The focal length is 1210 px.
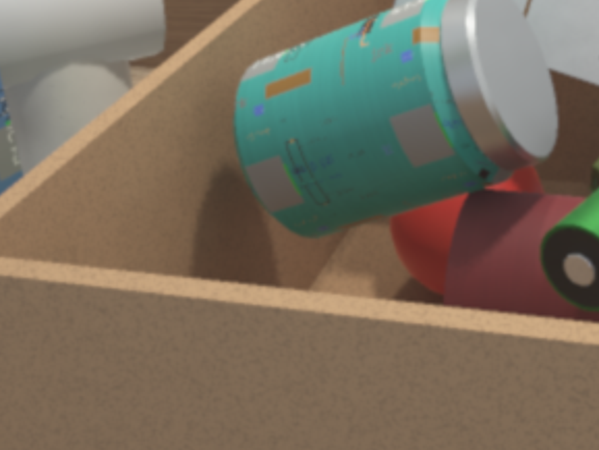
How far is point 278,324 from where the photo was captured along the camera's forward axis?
332mm

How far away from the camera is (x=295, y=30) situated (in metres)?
0.596

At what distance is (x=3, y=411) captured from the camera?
391 mm

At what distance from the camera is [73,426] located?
383 millimetres

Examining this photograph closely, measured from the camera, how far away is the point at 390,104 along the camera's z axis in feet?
1.462

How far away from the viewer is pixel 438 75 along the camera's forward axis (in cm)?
43.8

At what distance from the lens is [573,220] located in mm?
393

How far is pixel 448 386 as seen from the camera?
32.1 cm

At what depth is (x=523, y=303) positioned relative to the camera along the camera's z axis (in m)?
0.448
